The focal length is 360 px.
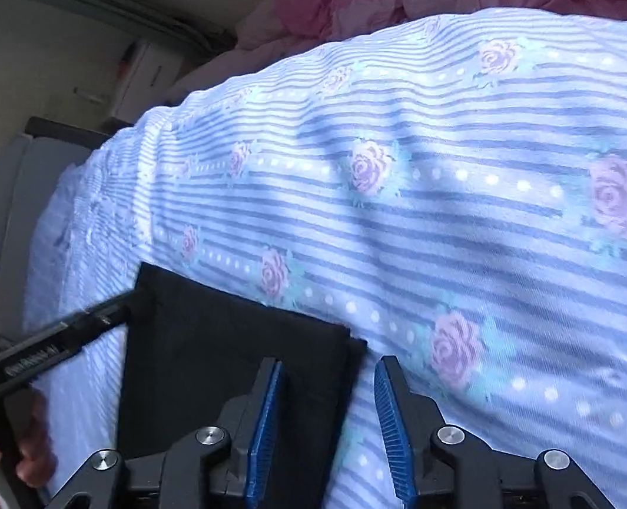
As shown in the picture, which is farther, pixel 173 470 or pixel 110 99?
pixel 110 99

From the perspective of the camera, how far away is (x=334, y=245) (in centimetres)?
13.7

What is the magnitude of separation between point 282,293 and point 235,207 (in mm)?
66

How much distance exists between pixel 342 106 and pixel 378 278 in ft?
0.273

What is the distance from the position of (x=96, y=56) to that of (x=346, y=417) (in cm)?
198.4

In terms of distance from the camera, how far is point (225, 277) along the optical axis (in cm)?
18.7

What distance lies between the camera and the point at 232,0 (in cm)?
114.2

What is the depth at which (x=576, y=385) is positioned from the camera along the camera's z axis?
68 millimetres

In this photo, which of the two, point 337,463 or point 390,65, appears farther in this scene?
point 390,65

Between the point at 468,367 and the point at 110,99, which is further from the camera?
the point at 110,99

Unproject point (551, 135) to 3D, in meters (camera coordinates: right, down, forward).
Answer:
(0.069, -0.036, 0.086)

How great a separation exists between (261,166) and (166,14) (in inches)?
62.17

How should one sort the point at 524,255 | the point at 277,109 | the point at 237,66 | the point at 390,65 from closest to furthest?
the point at 524,255 < the point at 390,65 < the point at 277,109 < the point at 237,66

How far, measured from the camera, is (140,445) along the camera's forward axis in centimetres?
21.7

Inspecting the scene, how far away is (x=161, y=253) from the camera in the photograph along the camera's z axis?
258mm

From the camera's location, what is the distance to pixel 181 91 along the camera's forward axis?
1.305 metres

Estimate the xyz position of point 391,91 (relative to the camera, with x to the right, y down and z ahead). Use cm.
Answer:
(3.2, -6.8, 13.7)

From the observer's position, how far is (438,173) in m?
0.111

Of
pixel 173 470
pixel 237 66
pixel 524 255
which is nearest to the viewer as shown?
pixel 173 470

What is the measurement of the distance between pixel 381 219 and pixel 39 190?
1548mm

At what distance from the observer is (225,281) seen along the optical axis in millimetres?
186

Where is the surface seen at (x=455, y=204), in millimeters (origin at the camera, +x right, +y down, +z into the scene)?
(43, -15, 104)

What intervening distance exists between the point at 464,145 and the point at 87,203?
2.384 feet
